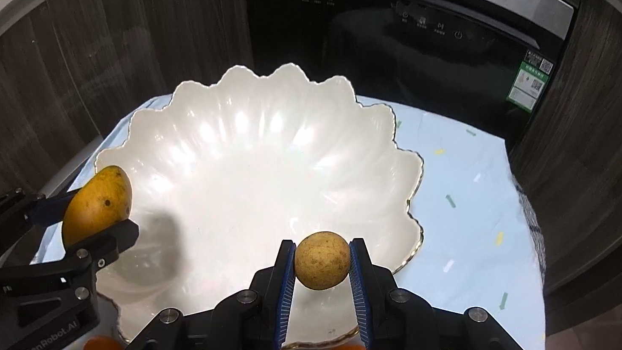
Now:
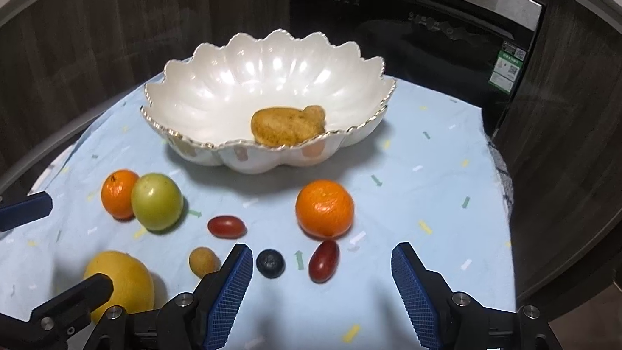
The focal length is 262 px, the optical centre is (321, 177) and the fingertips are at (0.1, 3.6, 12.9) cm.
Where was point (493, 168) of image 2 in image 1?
[529, 236]
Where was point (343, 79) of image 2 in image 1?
[334, 140]
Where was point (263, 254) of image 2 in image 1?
out of view
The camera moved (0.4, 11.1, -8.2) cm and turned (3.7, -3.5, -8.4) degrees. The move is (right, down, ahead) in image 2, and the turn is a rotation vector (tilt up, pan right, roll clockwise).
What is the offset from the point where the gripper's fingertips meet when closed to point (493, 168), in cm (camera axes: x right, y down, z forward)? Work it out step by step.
Same point in image 1: (529, 236)
Lens distortion: too large to triangulate
Depth by eye ≈ 25.7 cm
Right of the camera ≈ 20.0 cm
Down from the camera ≈ -1.1 cm
From the fingertips = (right, down, depth) - fingertips = (20.0, -1.1, 25.7) - (0.1, 3.6, 12.9) = (19.9, -4.7, 12.8) cm
Between the fingers? no
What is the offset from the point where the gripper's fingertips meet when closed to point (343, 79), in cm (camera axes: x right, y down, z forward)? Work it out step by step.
Same point in image 1: (334, 140)
Lens distortion: small
Without the rotation = (334, 140) rotated by (-3.7, 3.5, 8.4) degrees = (354, 160)
Disparity in y = 160 - 79 = 81 px
Pixels from centre = 160 - 177 = -17 px
Depth = (focal length × move down - pixels from centre × move ahead) / disparity = (262 × 11.1 - (-17) × (-8.2)) / 81 = (2908.2 - 139.4) / 81 = 2768.8 / 81 = 34.2 cm
Right of the camera ≈ 3.1 cm
Down from the camera ≈ -13.4 cm
From the fingertips = (right, down, depth) - fingertips = (3.1, -13.4, 34.2) - (0.1, 3.6, 12.9) = (3.0, -17.0, 21.3) cm
Between the fingers? no
